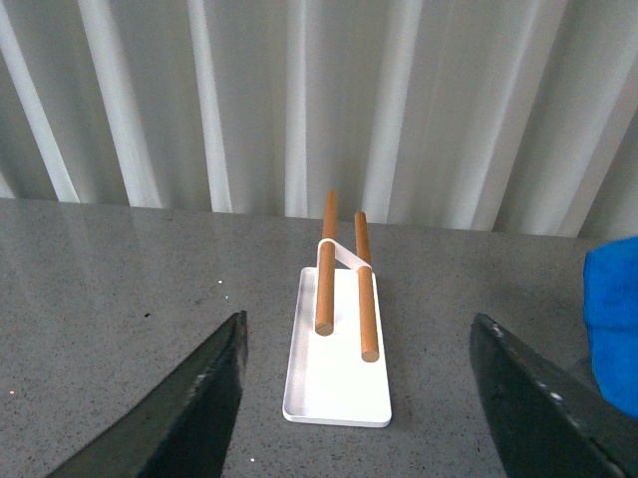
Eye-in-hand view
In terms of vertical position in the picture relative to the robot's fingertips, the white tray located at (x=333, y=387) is further down.
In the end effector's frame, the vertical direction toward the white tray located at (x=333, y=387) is down.
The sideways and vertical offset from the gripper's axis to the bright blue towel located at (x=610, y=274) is 26.8 cm right and 14.1 cm down.
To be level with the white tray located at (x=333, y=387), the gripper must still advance 20.9 cm.
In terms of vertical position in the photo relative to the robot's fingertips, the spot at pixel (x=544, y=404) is further down.
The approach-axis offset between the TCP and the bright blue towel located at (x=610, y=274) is 23.1 cm.
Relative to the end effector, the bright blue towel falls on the right.
